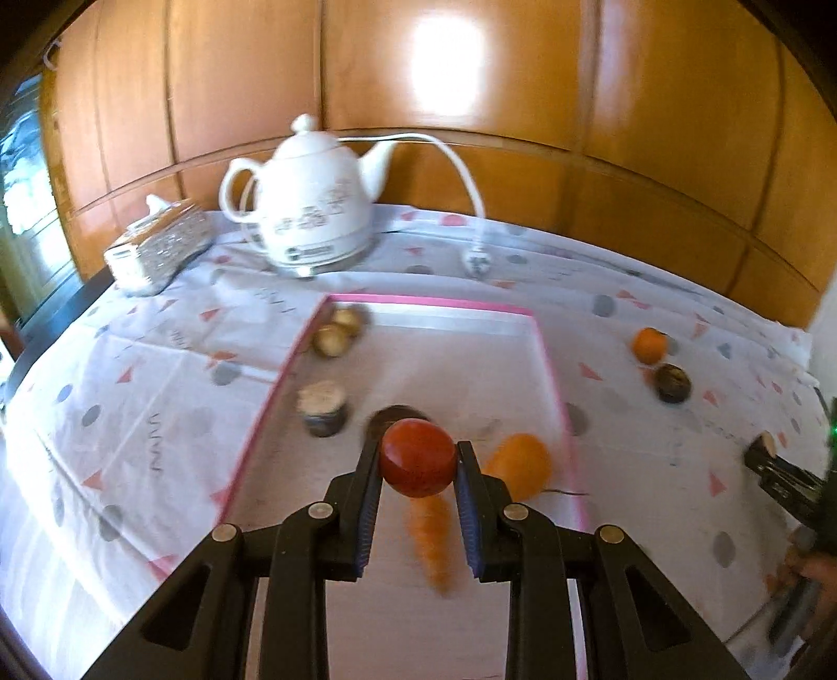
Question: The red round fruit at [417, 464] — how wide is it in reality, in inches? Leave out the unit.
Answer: 1.0

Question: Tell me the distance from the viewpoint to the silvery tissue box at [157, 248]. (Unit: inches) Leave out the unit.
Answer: 13.3

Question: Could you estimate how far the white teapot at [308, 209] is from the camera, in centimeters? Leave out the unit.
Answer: 30.9

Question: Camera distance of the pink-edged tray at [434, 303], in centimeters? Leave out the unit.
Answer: 27.6

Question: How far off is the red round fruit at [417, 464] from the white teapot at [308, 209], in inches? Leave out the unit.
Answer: 12.2

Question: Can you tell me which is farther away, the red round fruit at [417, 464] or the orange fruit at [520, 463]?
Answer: orange fruit

